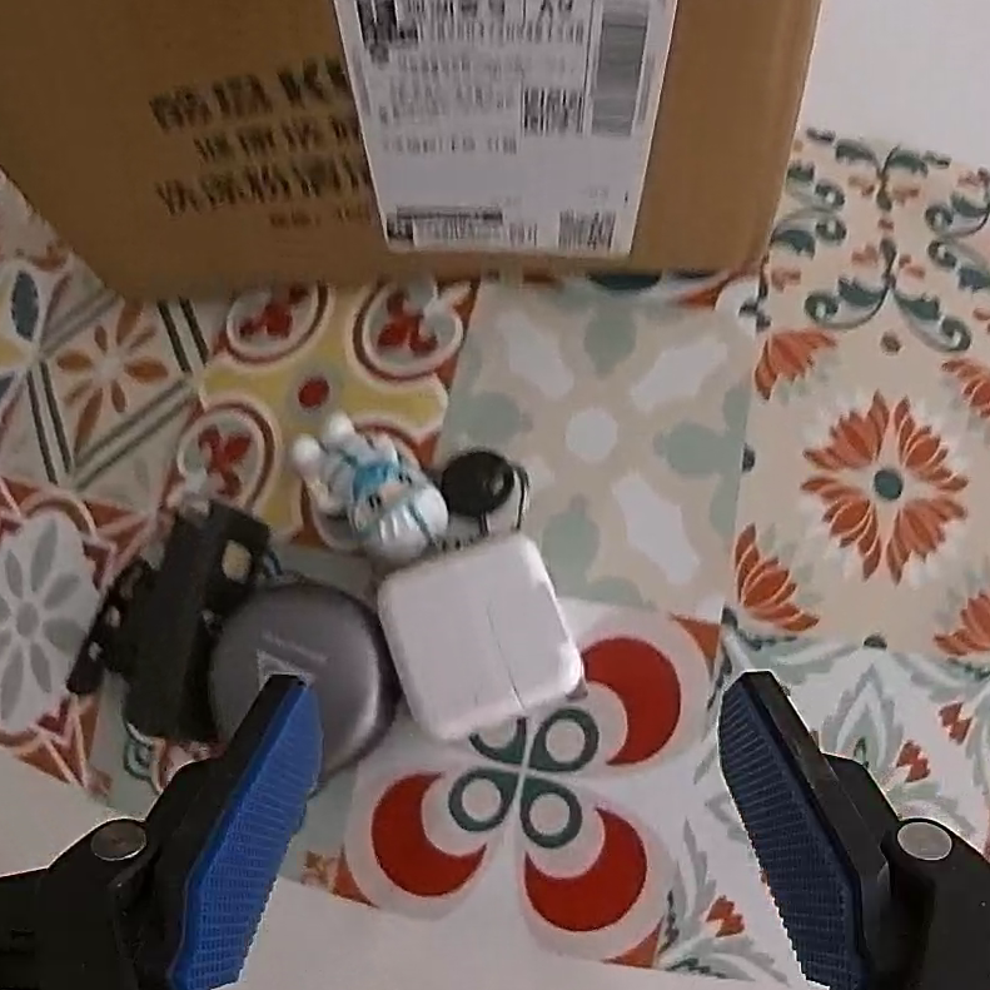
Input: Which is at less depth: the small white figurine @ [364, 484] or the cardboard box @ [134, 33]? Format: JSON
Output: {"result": "cardboard box"}
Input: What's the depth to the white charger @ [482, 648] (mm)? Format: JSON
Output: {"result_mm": 185}
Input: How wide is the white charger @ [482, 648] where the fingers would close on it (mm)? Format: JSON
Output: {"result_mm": 43}
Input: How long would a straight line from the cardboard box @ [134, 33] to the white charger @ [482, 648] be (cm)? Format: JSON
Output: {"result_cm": 17.3}
